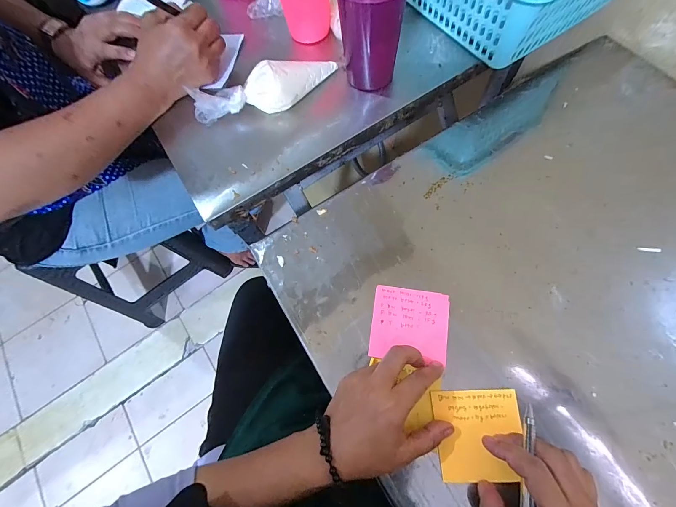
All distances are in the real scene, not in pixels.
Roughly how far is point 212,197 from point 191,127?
115mm

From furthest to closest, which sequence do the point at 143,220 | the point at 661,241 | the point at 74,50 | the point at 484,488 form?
the point at 143,220 > the point at 74,50 > the point at 661,241 > the point at 484,488

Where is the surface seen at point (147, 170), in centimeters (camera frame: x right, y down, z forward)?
(-37.4, -16.3, 60.3)

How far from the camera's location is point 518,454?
23.8 cm

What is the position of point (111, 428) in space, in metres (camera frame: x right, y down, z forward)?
(-0.705, 0.544, 0.957)

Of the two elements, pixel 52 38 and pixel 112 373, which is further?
pixel 112 373

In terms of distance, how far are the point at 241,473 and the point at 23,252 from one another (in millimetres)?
591

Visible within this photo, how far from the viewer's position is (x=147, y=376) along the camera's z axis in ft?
3.30

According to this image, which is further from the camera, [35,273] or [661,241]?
[35,273]

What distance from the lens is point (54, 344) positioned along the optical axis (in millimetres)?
1054

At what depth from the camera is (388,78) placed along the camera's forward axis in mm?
396

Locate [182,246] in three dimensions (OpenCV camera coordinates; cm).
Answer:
(-45.8, -2.0, 90.4)

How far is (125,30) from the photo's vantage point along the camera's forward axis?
1.471 ft

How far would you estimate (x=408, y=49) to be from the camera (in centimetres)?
42.0

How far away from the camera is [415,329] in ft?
1.06

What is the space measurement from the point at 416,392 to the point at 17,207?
461 mm

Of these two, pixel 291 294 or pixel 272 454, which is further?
pixel 291 294

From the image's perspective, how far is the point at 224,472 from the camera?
0.922 ft

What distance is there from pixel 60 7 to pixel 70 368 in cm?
135.1

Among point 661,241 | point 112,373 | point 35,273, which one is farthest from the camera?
point 112,373

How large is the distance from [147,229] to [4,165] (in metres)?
0.29

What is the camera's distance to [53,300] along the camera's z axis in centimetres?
110.2

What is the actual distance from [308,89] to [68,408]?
1244 mm
